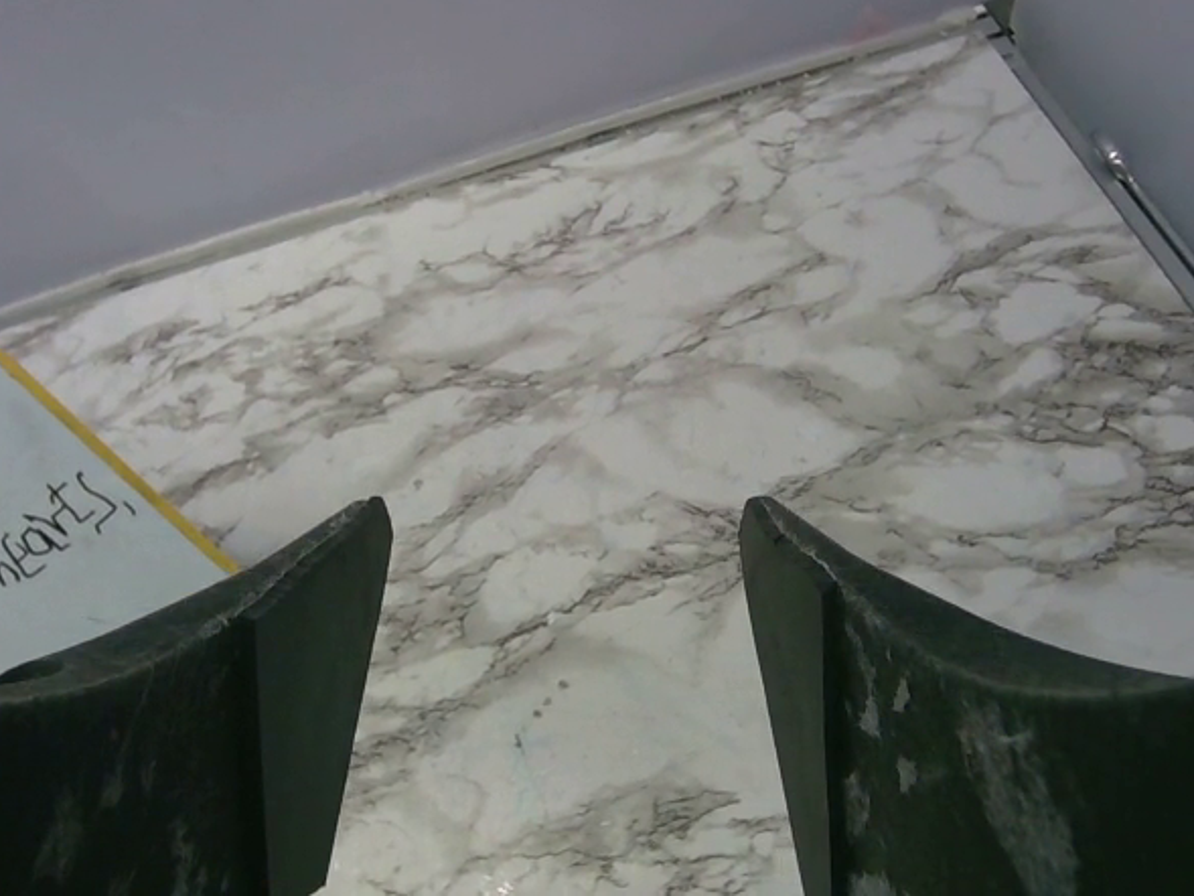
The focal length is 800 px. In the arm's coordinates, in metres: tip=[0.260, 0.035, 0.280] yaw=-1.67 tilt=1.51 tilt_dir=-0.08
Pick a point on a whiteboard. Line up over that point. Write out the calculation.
Whiteboard: pixel (61, 550)
Spot straight below the gripper: (742, 798)
Error right in the picture ≈ -0.329 m
Error up in the picture ≈ 0.117 m
Picture right, in the arm's axes = (cos(yaw), sin(yaw)) = (cos(-1.67), sin(-1.67)) = (-0.099, -0.995)
Picture up, in the arm's axes = (-sin(yaw), cos(yaw)) = (0.995, -0.099)
Move = error right * picture right + error up * picture up = -0.329 * (-0.099, -0.995) + 0.117 * (0.995, -0.099) = (0.149, 0.316) m
New position = tip + move = (0.260, 0.035) + (0.149, 0.316) = (0.409, 0.351) m
Length of the move = sqrt(0.149^2 + 0.316^2) = 0.349 m
Lined up to begin with (within 0.02 m)? 0.349 >= 0.02, so no
